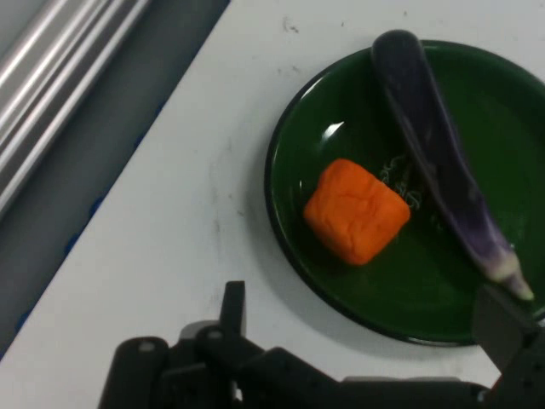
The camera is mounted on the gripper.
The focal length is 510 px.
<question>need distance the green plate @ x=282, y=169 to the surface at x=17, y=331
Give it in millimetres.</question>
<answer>224 mm</answer>
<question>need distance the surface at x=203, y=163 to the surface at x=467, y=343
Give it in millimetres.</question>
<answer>225 mm</answer>
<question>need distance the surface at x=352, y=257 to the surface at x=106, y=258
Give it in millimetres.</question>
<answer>179 mm</answer>
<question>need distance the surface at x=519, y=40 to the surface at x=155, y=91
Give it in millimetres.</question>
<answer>311 mm</answer>
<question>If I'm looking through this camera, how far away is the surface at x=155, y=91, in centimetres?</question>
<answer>46.3 cm</answer>
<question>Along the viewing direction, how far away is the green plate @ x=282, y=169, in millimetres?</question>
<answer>368 mm</answer>
